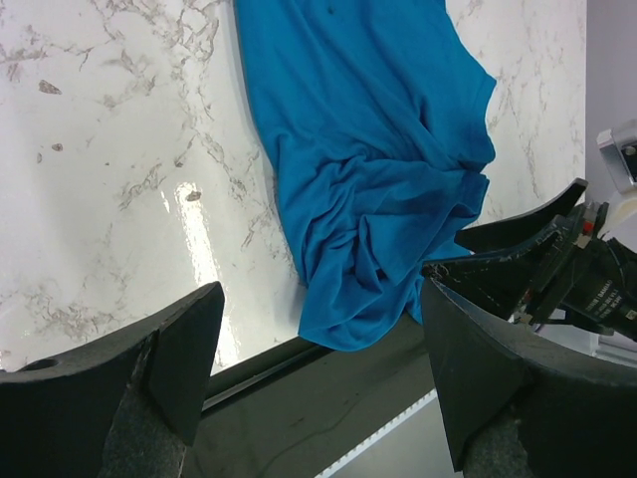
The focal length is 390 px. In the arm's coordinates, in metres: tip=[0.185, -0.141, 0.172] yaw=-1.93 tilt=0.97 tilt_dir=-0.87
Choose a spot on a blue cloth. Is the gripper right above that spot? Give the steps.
Blue cloth: at (368, 94)
Going straight down, the gripper lands at: (190, 252)
Offset right in the picture ≈ 0.162 m
Offset up in the picture ≈ 0.137 m
Picture right, in the arm's axes = (cos(yaw), sin(yaw)) = (cos(-1.93), sin(-1.93)) = (-0.352, -0.936)
Picture up, in the arm's axes = (-sin(yaw), cos(yaw)) = (0.936, -0.352)
Move = offset right * picture right + offset up * picture up = 0.162 * (-0.352, -0.936) + 0.137 * (0.936, -0.352) = (0.071, -0.200) m
Target = tip + move = (0.185, -0.141) + (0.071, -0.200) = (0.256, -0.341) m
Length of the move = sqrt(0.071^2 + (-0.200)^2) = 0.212 m
Lined up (within 0.02 m)? 0.212 >= 0.02, so no
